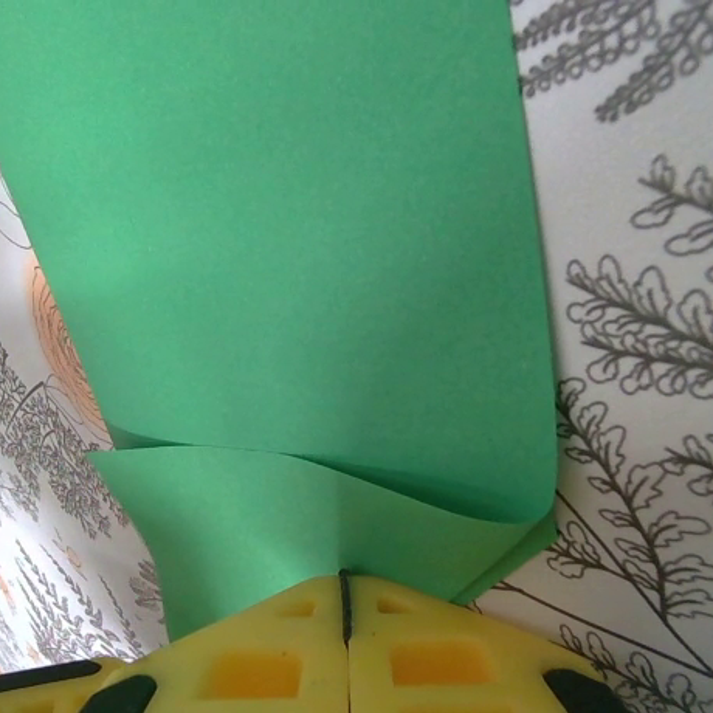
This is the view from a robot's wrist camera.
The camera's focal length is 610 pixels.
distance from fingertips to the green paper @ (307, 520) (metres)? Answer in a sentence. The gap between the jaw tips and the green paper @ (307, 520) is about 0.014 m.
